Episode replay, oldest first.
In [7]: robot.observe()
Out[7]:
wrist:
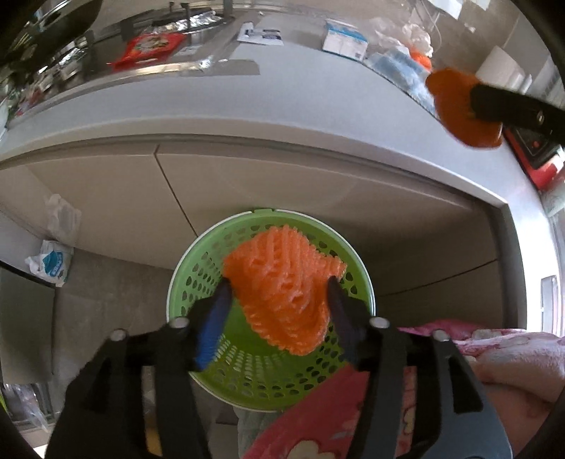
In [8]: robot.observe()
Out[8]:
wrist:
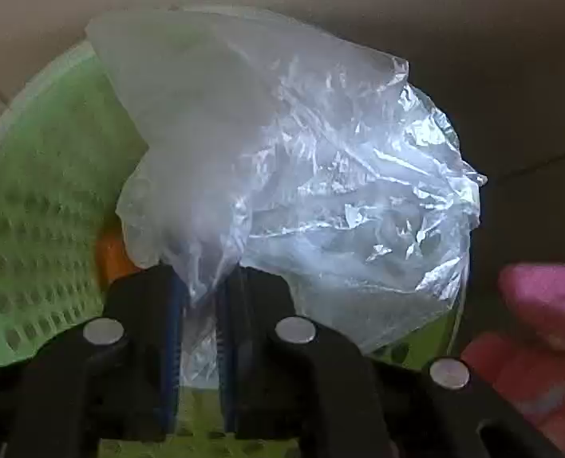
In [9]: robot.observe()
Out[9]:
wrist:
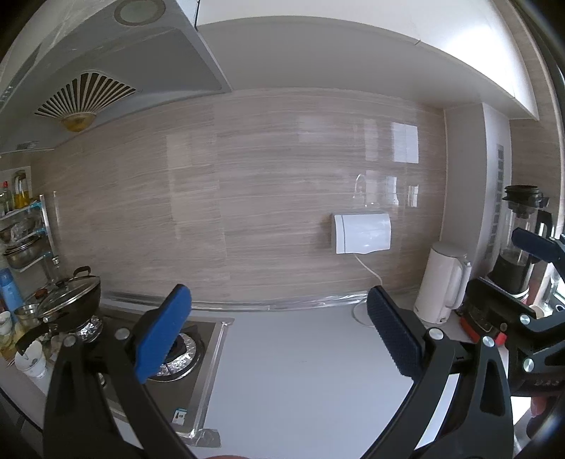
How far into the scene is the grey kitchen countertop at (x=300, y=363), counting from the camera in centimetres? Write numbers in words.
Forty-nine centimetres
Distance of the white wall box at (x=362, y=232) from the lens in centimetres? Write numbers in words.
Sixty-one centimetres
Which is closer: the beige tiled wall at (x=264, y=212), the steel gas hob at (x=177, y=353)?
The steel gas hob
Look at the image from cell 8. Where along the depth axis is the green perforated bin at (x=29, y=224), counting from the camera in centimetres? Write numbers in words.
Twenty-eight centimetres
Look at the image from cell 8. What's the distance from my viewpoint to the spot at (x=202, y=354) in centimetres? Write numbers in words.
Eleven centimetres
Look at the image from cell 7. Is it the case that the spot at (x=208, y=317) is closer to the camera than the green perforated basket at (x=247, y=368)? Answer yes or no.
Yes
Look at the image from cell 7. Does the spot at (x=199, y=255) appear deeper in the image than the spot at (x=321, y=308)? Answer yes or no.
Yes
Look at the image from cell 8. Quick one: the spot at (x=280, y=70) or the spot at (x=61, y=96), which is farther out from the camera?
The spot at (x=61, y=96)
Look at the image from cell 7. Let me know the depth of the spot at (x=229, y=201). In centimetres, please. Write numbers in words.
Twenty-nine centimetres
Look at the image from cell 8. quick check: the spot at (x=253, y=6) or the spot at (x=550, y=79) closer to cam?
The spot at (x=253, y=6)
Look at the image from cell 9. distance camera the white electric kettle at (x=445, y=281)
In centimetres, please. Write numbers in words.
Forty-nine centimetres
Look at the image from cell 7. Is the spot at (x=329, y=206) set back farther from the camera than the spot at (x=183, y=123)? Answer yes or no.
Yes
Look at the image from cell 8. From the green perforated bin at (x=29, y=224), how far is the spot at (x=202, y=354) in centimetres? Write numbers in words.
Twenty-three centimetres
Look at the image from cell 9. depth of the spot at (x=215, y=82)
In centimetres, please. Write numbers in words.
Forty-five centimetres
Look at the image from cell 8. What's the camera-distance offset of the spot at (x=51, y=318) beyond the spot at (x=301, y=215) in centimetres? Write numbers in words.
Twenty centimetres
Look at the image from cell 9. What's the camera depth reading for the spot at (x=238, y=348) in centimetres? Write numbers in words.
Fifty-five centimetres
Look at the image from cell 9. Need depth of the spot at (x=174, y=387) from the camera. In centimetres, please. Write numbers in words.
Thirty-eight centimetres
